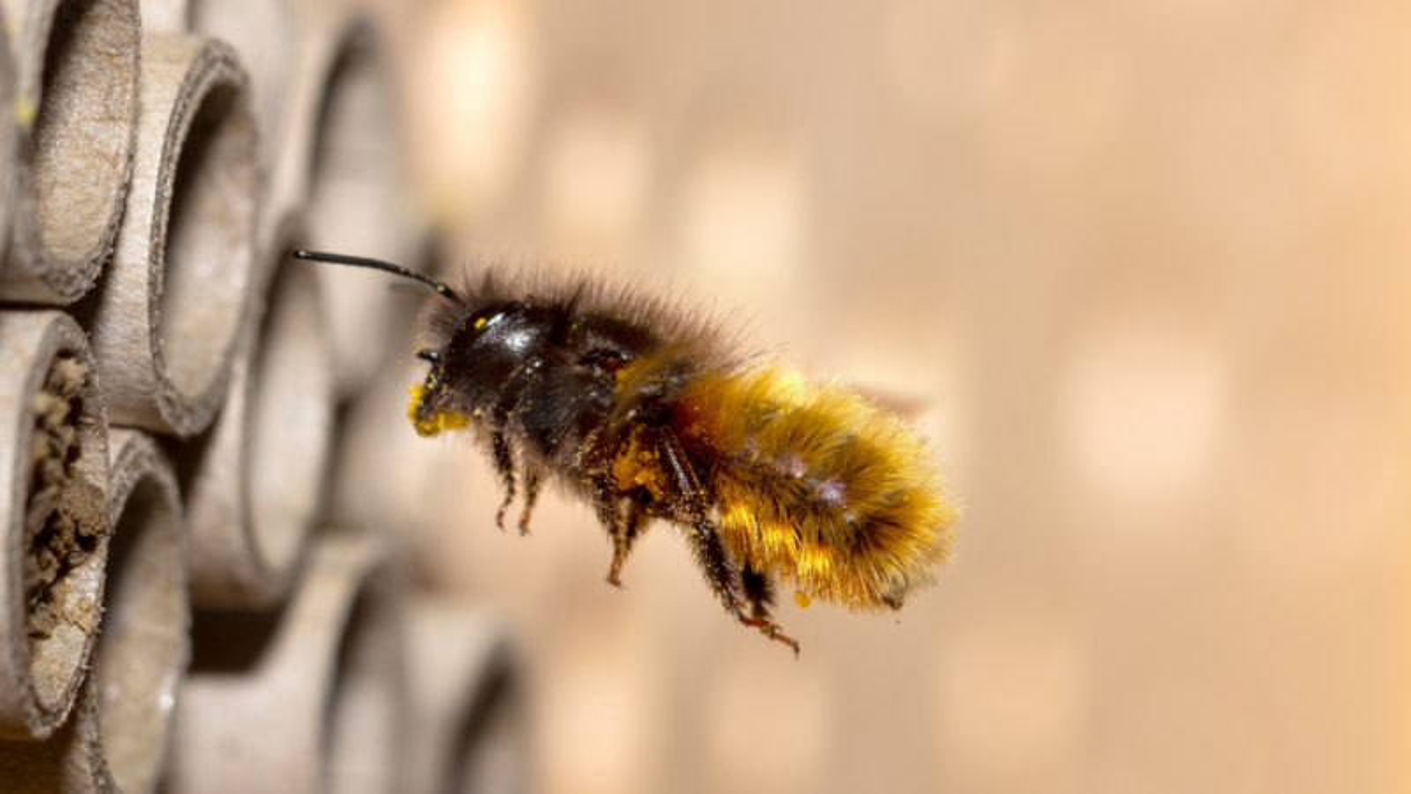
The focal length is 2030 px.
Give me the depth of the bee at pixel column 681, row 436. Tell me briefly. About 4.5 centimeters from the camera.
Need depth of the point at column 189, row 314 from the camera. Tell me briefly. About 4.8 centimeters.
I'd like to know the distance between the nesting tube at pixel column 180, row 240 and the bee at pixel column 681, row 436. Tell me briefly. About 1.4 centimeters.
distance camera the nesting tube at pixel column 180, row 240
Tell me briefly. Looks like 4.9 centimeters.
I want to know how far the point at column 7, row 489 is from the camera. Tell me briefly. About 3.7 centimeters.
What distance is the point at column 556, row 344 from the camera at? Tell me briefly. Somewhere near 4.6 centimeters.
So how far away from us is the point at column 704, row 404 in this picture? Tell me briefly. That's 4.5 centimeters.
